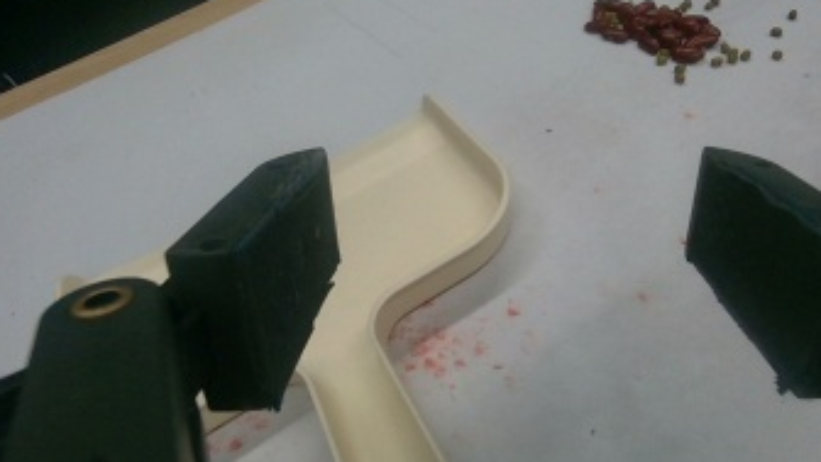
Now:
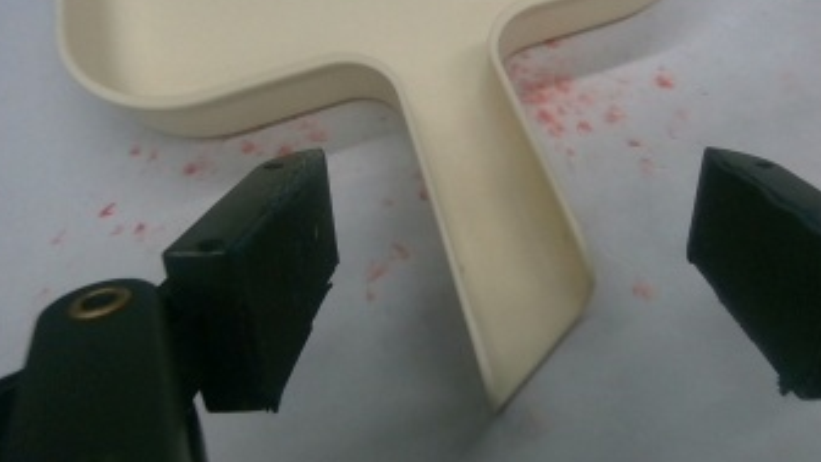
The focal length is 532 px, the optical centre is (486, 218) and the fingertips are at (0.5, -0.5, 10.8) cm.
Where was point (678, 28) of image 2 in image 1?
[517, 267]
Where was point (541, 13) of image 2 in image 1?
[409, 290]
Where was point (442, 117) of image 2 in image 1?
[350, 382]
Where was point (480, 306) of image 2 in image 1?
out of view
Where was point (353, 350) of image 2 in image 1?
out of view
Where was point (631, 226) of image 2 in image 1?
[506, 436]
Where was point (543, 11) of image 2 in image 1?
[410, 288]
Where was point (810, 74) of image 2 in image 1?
[617, 278]
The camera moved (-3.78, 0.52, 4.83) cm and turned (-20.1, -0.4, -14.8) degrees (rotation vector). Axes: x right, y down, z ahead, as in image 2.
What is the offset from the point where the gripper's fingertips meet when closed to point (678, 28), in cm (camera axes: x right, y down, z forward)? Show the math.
Match in image 1: (517, 267)
Lens distortion: small
Corrected for the turn = (517, 267) rotated by (20.1, 0.4, 14.8) degrees = (532, 86)
Shift in x = 532 - 678 = -146 px
Pixels from centre = 532 - 486 = 46 px
Depth = (focal length · move right - pixels from centre · move ahead) / shift = (532 · (-3.78) - 46 · 4.83) / (-146) = (-2010.96 - 222.18) / (-146) = -2233.14 / (-146) = 15.3 cm
Right of the camera = (x - centre x) · depth / focal length = (678 - 486) · 15.3 / 532 = 5.5 cm
Down from the camera = (y - centre y) · depth / focal length = (28 - 218) · 15.3 / 532 = -5.5 cm
From the fingertips = (right, down, depth) - fingertips = (5.5, -5.5, 15.3) - (0.5, -0.5, 10.8) = (5.0, -5.0, 4.5) cm
Between the fingers? no
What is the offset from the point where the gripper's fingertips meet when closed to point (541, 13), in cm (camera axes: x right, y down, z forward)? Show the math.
Match in image 1: (409, 290)
Lens distortion: small
Corrected for the turn = (409, 290) rotated by (20.1, 0.4, 14.8) degrees = (420, 81)
Shift in x = 420 - 541 = -121 px
Pixels from centre = 420 - 486 = -66 px
Depth = (focal length · move right - pixels from centre · move ahead) / shift = (532 · (-3.78) - (-66) · 4.83) / (-121) = (-2010.96 - (-318.78)) / (-121) = -1692.18 / (-121) = 14.0 cm
Right of the camera = (x - centre x) · depth / focal length = (541 - 486) · 14.0 / 532 = 1.4 cm
Down from the camera = (y - centre y) · depth / focal length = (13 - 218) · 14.0 / 532 = -5.4 cm
From the fingertips = (right, down, depth) - fingertips = (1.4, -5.4, 14.0) - (0.5, -0.5, 10.8) = (0.9, -4.9, 3.2) cm
Between the fingers? no
